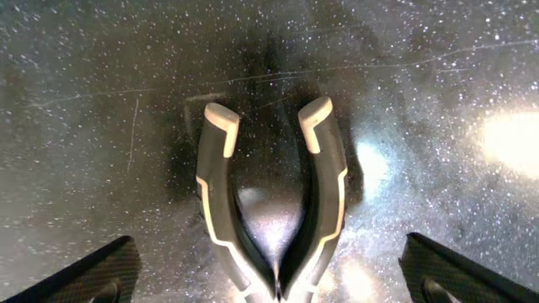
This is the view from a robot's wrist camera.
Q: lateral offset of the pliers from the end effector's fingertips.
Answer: 9 mm to the right to line up with the pliers.
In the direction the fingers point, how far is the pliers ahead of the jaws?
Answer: Around 8 mm forward.
